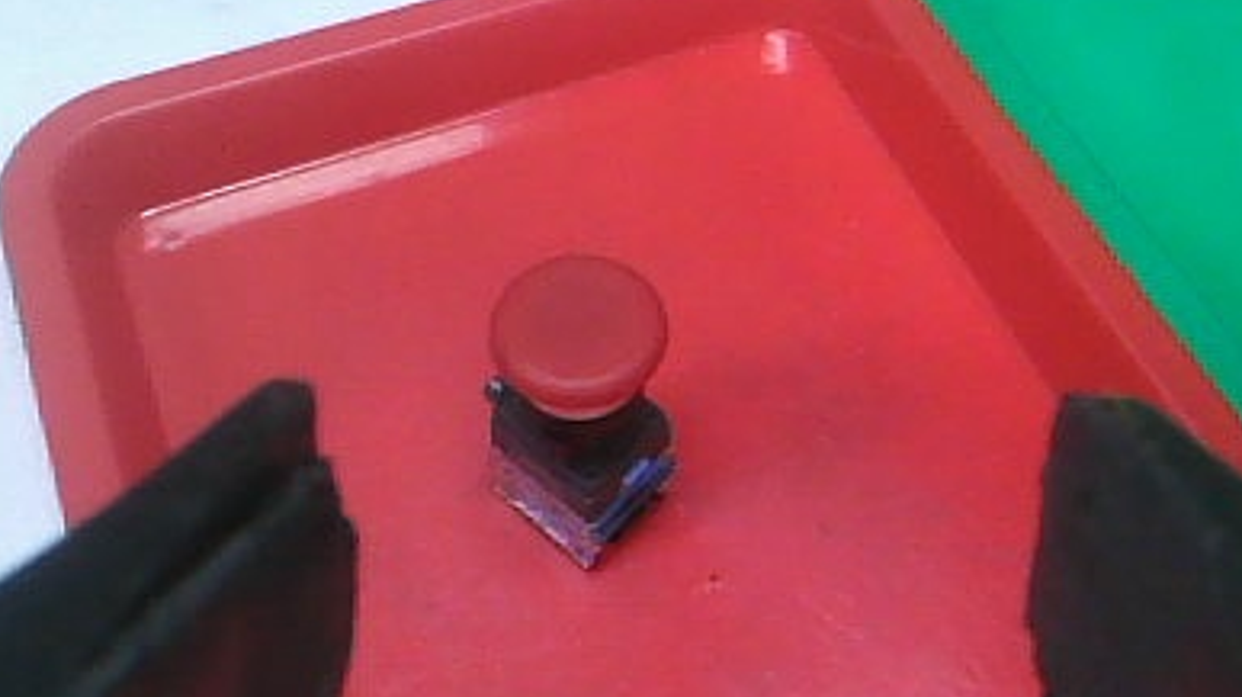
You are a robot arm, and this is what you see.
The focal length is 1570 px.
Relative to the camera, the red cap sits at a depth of 33.4 centimetres.
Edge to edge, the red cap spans 3.6 centimetres.
